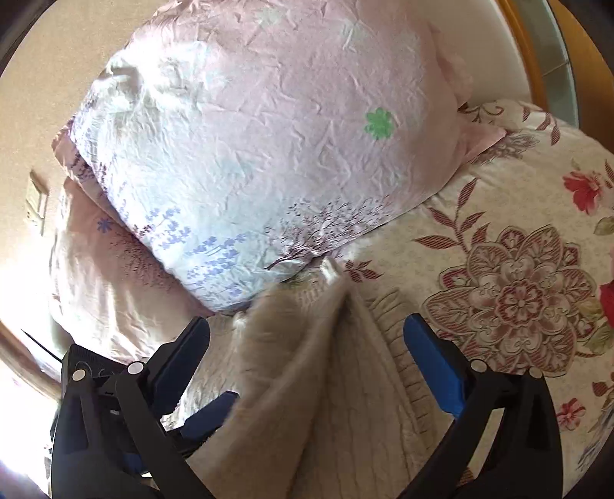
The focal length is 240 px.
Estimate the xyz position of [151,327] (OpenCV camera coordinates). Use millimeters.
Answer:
(-220, 111, 271)

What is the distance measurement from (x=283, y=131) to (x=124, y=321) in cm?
33.5

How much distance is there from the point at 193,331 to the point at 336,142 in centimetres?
14.4

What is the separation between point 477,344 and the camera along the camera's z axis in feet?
0.390

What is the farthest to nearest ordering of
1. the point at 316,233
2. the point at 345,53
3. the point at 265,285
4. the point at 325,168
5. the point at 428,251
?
the point at 265,285 > the point at 316,233 > the point at 428,251 > the point at 325,168 > the point at 345,53

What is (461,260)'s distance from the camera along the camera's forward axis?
0.537 feet

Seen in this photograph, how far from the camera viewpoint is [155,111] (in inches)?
5.70

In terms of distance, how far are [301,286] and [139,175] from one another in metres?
0.207

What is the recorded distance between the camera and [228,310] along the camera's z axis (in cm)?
29.2

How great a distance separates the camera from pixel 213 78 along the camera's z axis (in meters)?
0.124

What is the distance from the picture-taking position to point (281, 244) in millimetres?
217

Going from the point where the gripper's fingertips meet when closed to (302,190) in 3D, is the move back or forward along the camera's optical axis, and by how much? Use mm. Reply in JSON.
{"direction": "forward", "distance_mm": 46}

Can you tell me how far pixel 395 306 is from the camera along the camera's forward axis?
17.3 centimetres

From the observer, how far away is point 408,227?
216 millimetres

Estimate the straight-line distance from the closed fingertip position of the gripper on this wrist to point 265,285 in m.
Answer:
0.145

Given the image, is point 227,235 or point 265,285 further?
point 265,285

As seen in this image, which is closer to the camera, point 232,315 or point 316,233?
point 316,233

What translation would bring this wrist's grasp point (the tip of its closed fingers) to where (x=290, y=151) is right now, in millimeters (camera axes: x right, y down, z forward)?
(-12, -104, 24)

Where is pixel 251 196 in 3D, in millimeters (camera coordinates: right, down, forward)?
(-43, -41, 177)

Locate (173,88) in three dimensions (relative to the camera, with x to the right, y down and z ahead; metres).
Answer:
(-0.105, -0.127, 0.132)

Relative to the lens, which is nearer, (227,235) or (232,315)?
(227,235)

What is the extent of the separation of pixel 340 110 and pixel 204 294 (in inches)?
10.08

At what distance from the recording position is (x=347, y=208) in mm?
196

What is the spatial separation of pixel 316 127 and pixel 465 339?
177mm

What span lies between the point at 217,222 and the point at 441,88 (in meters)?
0.232

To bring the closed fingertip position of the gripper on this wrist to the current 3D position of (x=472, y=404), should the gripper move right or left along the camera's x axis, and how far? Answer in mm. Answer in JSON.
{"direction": "right", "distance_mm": 47}

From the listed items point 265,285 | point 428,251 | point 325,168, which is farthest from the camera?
point 265,285
